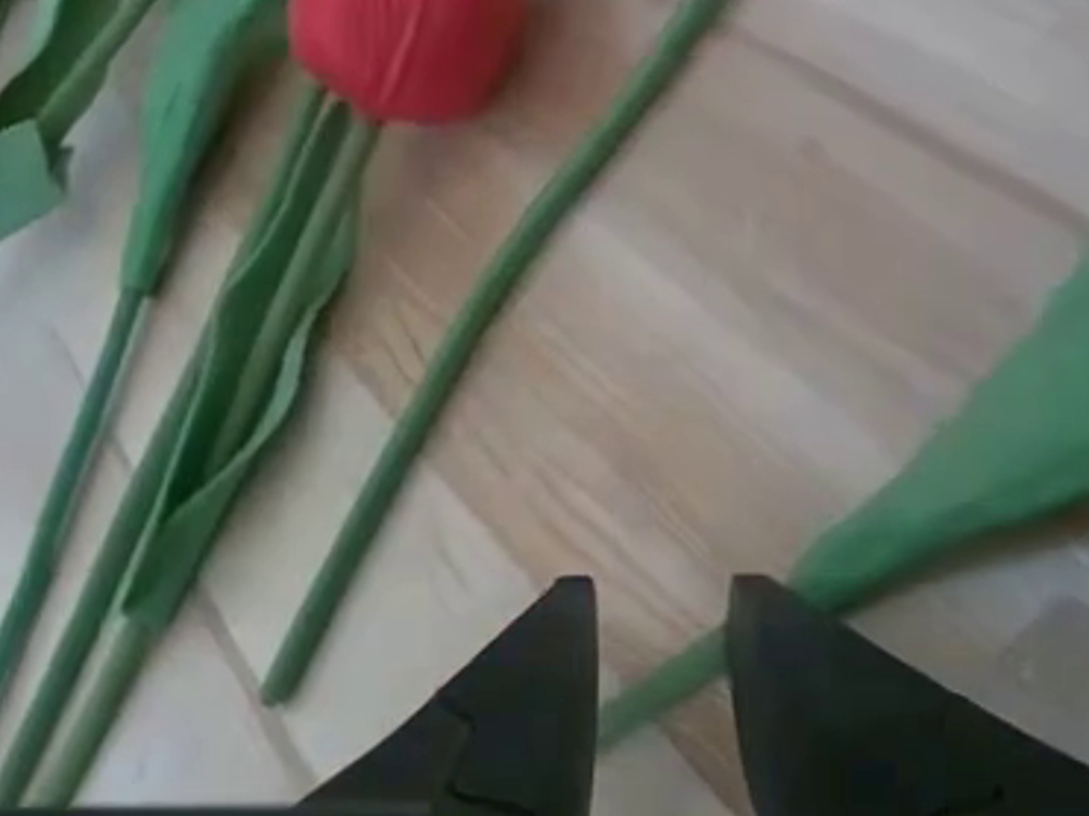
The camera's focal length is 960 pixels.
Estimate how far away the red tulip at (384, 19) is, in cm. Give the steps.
True size ≈ 3.4 cm
Endpoints: (292, 19), (521, 19)
Size in pixels = 521 − 292 = 229 px
Depth = focal length × true size / size in pixels = 960 × 3.4 / 229 = 14.3 cm
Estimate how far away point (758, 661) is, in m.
0.091
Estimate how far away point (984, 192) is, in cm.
11.5
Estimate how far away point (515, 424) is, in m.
0.138
